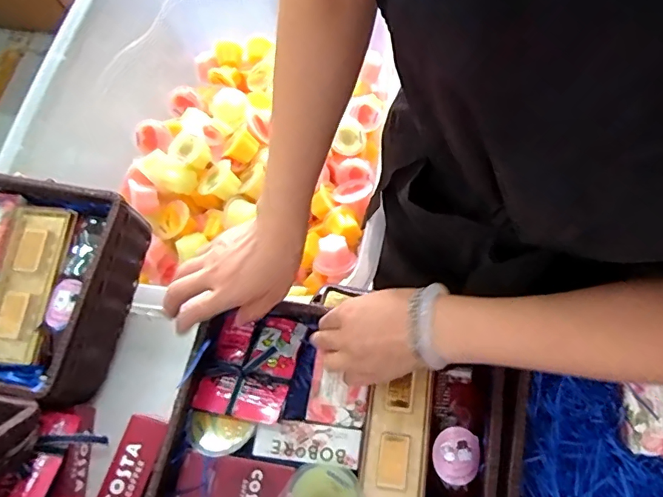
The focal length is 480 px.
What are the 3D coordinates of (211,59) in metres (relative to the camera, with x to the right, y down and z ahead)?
(-0.247, -0.393, 1.030)

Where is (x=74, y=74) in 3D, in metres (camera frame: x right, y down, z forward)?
(-0.379, -0.259, 0.753)

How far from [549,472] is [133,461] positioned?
0.390 meters

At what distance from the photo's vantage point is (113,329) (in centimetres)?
54.1

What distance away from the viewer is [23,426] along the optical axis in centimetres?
43.7

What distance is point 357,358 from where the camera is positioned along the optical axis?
16.22 inches

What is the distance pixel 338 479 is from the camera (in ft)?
1.475

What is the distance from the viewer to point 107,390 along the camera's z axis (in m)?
0.545

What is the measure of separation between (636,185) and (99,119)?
2.717ft

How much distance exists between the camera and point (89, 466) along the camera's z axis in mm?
530

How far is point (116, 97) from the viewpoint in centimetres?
84.5

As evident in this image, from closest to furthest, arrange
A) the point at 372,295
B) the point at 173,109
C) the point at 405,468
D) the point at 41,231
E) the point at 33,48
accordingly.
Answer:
1. the point at 372,295
2. the point at 405,468
3. the point at 41,231
4. the point at 173,109
5. the point at 33,48

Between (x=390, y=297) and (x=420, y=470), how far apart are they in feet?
0.592

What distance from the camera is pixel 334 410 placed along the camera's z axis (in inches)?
18.67

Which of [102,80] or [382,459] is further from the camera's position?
[102,80]

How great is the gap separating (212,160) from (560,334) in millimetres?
670

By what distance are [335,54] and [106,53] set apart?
1.920 feet

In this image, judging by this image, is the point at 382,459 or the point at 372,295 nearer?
the point at 372,295

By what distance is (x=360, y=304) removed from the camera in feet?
1.350

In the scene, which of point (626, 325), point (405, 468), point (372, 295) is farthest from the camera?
point (405, 468)

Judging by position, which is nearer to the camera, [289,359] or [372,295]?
[372,295]

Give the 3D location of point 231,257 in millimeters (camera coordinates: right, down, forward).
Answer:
(-89, 8, 444)

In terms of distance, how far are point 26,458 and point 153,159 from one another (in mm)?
490
